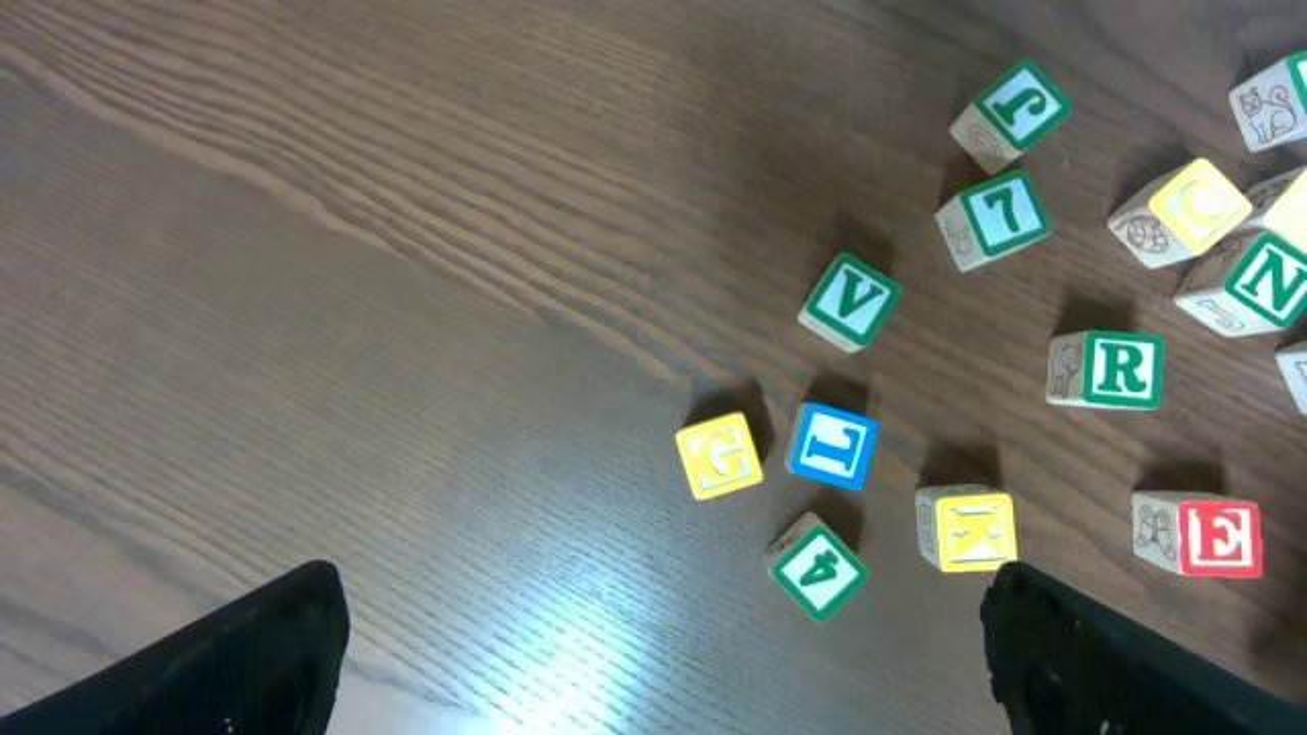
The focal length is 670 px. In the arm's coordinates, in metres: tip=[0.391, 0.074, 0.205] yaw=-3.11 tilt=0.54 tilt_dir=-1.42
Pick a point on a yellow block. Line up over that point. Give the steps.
Yellow block: pixel (715, 442)
Where the gripper would land: (685, 483)
Error right in the picture ≈ 0.012 m
Error up in the picture ≈ 0.018 m
Picture right, in the arm's axes = (cos(yaw), sin(yaw)) = (cos(-3.11), sin(-3.11)) = (-1.000, -0.032)
Picture up, in the arm's axes = (-sin(yaw), cos(yaw)) = (0.032, -1.000)
Move = error right · picture right + error up · picture up = 0.012 · (-1.000, -0.032) + 0.018 · (0.032, -1.000) = (-0.011, -0.018) m
Target = tip + move = (0.391, 0.074) + (-0.011, -0.018) = (0.380, 0.056) m
Length of the move = √((-0.011)² + (-0.018)²) = 0.021 m
Lined up before moving (within 0.02 m)? 0.021 ≥ 0.02, so no
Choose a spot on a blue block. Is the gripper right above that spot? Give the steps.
Blue block: pixel (832, 437)
Where the gripper would land: (685, 483)
Error right in the picture ≈ 0.060 m
Error up in the picture ≈ 0.020 m
Picture right, in the arm's axes = (cos(yaw), sin(yaw)) = (cos(-3.11), sin(-3.11)) = (-1.000, -0.032)
Picture up, in the arm's axes = (-sin(yaw), cos(yaw)) = (0.032, -1.000)
Move = error right · picture right + error up · picture up = 0.060 · (-1.000, -0.032) + 0.020 · (0.032, -1.000) = (-0.059, -0.022) m
Target = tip + move = (0.391, 0.074) + (-0.059, -0.022) = (0.332, 0.052) m
Length of the move = √((-0.059)² + (-0.022)²) = 0.063 m
Lined up (within 0.02 m)? 0.063 ≥ 0.02, so no
